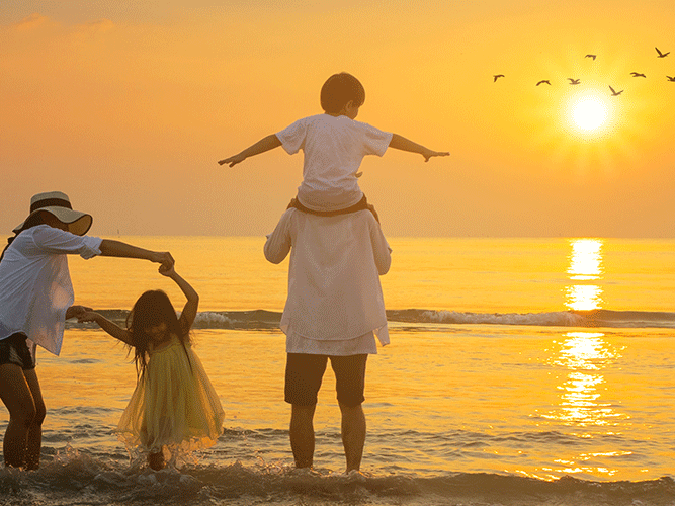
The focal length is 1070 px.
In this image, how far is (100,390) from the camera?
1186 cm

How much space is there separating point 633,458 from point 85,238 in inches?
187

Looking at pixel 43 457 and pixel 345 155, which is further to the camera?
pixel 43 457

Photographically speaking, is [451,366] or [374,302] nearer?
[374,302]

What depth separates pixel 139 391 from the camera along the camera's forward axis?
23.6 feet

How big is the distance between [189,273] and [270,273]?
164 inches

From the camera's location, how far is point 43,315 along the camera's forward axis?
258 inches

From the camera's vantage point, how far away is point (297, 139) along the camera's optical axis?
6.06 m

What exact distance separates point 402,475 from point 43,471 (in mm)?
2500

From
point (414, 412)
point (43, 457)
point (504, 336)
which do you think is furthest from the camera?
point (504, 336)

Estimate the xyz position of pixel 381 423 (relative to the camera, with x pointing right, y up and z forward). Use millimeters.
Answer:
(387, -1560, 9868)

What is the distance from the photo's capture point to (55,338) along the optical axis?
659cm

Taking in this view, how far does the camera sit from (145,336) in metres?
7.03

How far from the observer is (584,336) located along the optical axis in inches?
842

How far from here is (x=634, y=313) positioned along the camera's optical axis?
28614 millimetres

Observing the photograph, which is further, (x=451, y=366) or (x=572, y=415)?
(x=451, y=366)

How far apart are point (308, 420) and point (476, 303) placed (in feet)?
90.1

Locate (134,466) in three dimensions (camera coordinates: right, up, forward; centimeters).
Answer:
(-140, -147, 724)

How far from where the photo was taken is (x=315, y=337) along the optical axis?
6221mm

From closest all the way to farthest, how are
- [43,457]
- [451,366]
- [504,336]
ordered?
[43,457], [451,366], [504,336]

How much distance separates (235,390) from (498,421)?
330 centimetres

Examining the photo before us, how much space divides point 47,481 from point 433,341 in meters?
13.0

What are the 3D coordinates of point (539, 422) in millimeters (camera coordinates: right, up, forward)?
(1855, -1571, 10165)
